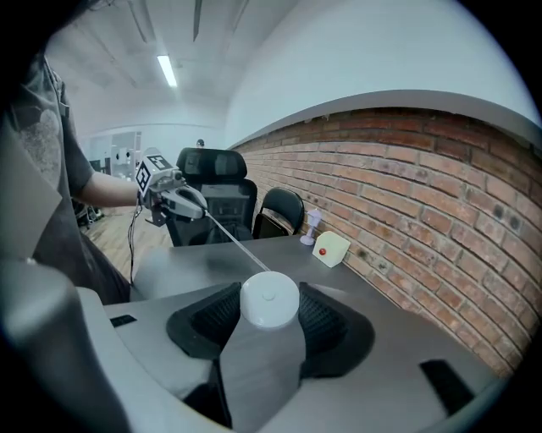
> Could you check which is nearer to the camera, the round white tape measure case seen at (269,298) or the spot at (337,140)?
round white tape measure case seen at (269,298)
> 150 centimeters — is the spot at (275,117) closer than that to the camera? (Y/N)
Y
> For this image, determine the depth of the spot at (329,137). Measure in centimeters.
57.6
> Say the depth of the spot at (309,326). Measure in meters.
0.072
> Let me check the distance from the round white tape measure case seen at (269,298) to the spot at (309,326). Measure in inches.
1.5
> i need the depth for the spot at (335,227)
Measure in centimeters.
58.8
